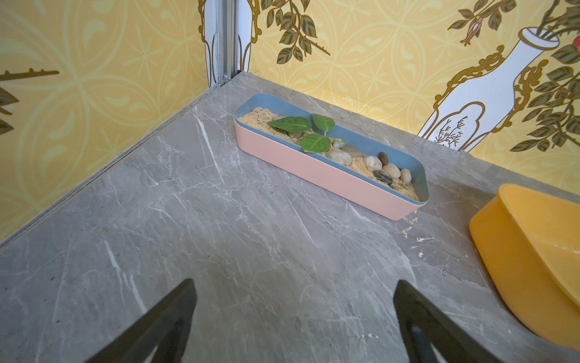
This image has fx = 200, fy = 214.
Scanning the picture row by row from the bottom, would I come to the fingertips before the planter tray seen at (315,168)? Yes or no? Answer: yes
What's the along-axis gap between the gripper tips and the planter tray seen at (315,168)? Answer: 16.9 cm
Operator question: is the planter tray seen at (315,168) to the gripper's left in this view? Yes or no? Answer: no
